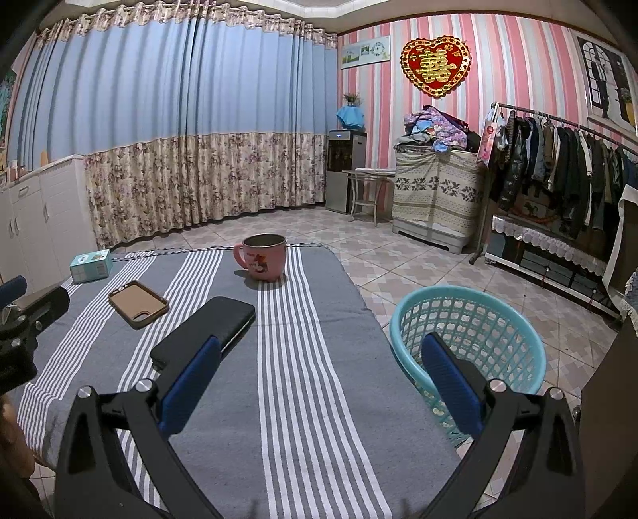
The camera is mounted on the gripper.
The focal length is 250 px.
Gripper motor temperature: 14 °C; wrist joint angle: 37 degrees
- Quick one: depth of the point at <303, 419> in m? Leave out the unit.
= 0.19
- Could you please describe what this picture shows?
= A room with a tiled floor, long curtains, a rack of clothes and a plastic basket, seen past dark gripper arms over a table with a striped grey cloth that holds a mug, a small brown tray, a black object and a tissue box.
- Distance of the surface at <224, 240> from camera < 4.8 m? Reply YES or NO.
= YES
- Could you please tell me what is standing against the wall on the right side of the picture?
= It is a rack with clothes hanging on it.
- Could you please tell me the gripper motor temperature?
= 14 °C
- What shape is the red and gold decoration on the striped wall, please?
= A heart shape.
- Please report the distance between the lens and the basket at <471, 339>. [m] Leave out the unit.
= 0.38
